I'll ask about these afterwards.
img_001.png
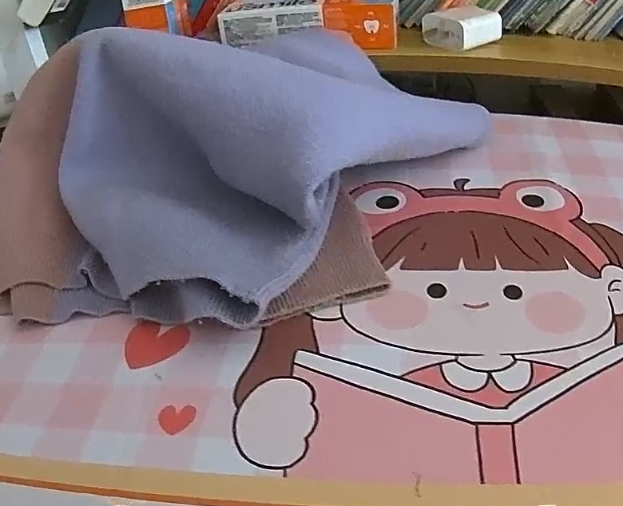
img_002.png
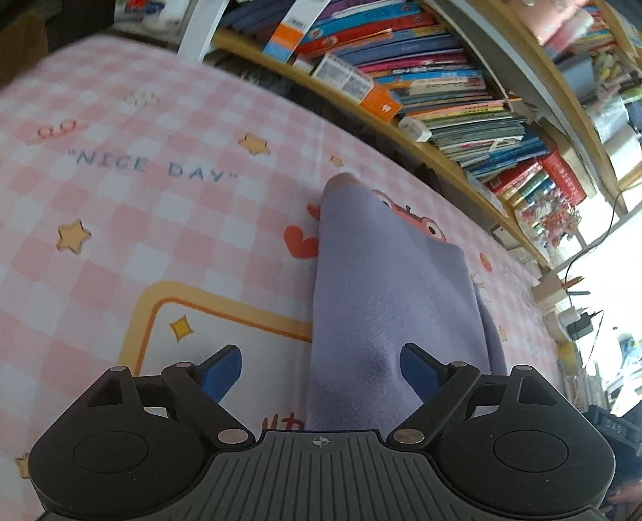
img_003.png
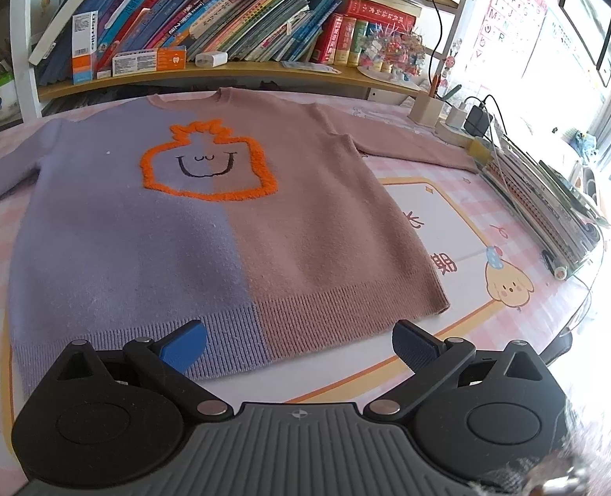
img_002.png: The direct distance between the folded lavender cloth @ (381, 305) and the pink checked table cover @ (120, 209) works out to 7.4 inches.
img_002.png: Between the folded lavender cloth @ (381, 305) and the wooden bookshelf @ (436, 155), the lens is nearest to the folded lavender cloth.
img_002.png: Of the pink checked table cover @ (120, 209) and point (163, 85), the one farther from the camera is point (163, 85).
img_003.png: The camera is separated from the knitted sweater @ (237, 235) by 8.7 inches.
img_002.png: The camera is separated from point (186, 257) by 7.2 inches.
